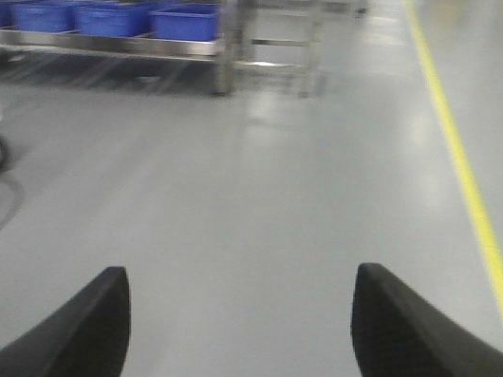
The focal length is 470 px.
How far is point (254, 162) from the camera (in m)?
2.245
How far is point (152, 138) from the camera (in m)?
2.470
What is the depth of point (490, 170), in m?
2.184
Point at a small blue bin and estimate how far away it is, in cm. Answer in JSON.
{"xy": [191, 21], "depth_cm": 268.0}
